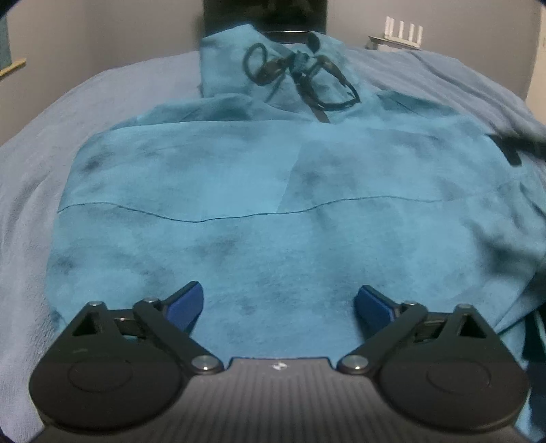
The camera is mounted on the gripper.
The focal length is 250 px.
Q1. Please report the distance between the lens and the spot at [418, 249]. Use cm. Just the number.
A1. 16.5

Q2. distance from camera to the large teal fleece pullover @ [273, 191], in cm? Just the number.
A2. 20.2

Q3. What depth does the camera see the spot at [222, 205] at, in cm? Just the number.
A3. 18.8

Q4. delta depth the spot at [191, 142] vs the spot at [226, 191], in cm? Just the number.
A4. 4.1

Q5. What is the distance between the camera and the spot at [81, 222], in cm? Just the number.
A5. 15.5

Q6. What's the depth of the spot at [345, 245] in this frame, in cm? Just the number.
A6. 17.1

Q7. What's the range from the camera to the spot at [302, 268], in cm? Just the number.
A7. 15.9

